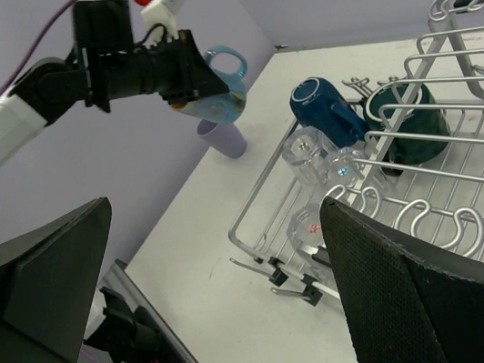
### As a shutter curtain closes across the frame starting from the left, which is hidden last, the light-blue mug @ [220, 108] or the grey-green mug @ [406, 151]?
the grey-green mug

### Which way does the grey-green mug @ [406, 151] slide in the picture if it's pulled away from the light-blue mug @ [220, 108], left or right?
right

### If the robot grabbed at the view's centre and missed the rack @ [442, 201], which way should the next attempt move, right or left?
right

